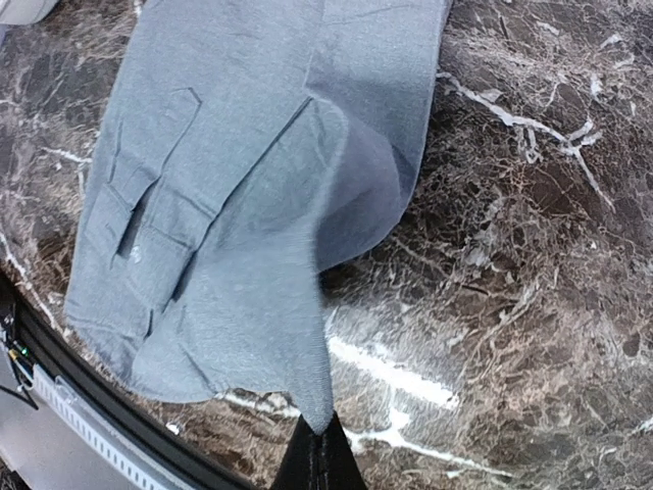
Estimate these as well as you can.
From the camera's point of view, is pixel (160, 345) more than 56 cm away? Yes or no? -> no
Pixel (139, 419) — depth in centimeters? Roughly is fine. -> 28
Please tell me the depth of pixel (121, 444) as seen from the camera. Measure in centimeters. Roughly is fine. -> 29
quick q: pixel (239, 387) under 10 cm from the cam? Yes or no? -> no
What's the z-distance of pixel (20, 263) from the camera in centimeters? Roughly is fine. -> 31
